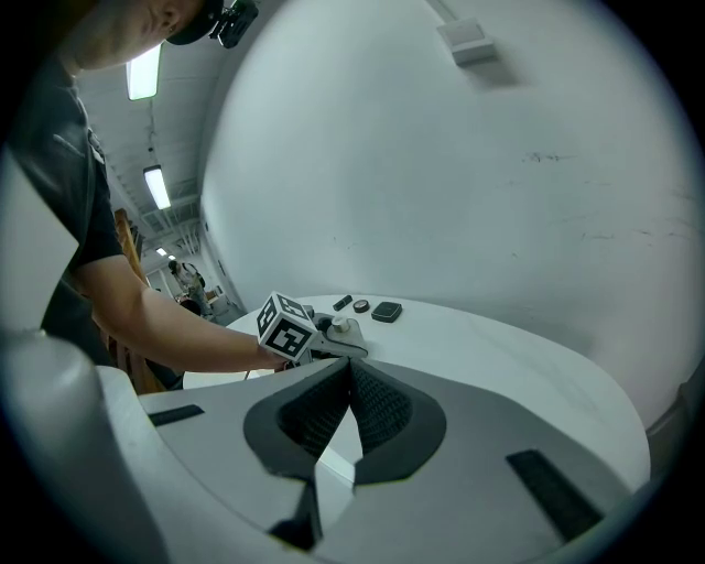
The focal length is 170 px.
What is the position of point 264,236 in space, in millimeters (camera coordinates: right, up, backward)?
(-524, 259, -900)

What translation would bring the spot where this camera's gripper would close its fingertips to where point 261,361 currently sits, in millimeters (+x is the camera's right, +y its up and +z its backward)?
(-153, -90, -145)

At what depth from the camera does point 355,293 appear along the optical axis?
2.050 feet

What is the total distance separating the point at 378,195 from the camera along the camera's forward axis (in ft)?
1.325

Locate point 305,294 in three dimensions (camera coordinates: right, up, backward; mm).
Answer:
(-259, -79, -879)

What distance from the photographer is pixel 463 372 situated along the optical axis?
0.227 metres

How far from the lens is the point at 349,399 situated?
0.319ft

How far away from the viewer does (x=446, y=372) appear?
0.239m

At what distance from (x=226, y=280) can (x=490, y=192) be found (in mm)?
3906

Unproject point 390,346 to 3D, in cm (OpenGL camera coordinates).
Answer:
(8.0, -14.3, -33.9)

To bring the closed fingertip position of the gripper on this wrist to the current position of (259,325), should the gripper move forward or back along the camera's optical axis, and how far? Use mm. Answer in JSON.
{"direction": "forward", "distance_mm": 134}

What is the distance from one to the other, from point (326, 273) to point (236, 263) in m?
1.581

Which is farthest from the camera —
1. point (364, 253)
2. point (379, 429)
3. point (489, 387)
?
point (364, 253)

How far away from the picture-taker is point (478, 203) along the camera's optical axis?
27.3cm

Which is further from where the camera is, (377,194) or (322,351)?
(377,194)

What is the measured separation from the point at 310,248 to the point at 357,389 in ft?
2.110

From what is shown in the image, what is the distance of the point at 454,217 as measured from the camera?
31.8 centimetres

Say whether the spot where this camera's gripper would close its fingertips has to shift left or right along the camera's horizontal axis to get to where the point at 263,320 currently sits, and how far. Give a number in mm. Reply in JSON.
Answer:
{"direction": "left", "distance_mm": 133}

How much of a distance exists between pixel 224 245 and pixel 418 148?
2.315m

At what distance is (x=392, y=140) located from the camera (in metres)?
0.313

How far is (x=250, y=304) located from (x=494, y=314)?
2455 millimetres

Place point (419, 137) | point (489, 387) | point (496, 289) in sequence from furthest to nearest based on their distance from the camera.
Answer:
point (496, 289) > point (419, 137) > point (489, 387)

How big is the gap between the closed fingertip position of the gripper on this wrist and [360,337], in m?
0.223

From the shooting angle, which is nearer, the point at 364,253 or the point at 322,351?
the point at 322,351

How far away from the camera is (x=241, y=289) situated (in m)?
2.037

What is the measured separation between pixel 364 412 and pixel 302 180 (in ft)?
2.158

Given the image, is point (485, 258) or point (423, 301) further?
point (423, 301)
